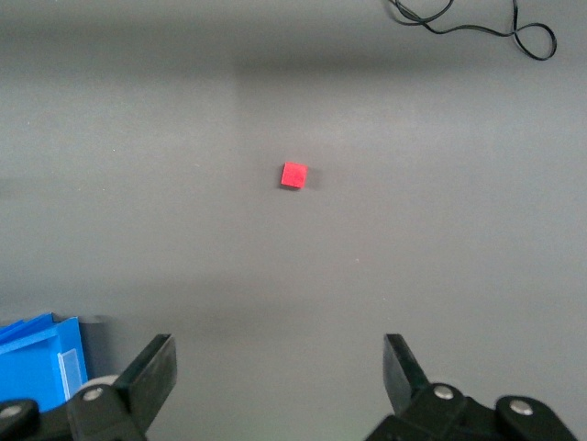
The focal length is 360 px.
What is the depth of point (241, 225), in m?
0.610
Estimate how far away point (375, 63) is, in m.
0.572
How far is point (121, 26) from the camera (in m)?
0.567
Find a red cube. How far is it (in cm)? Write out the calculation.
Pixel: (294, 172)
Edge pixels: (282, 172), (306, 177)
Size in the image = sqrt((306 - 282)**2 + (177 - 172)**2) = 25 px
True size ~ 3.9 cm
Depth = focal length * true size / size in the image = 360 * 3.9 / 25 = 56.2 cm
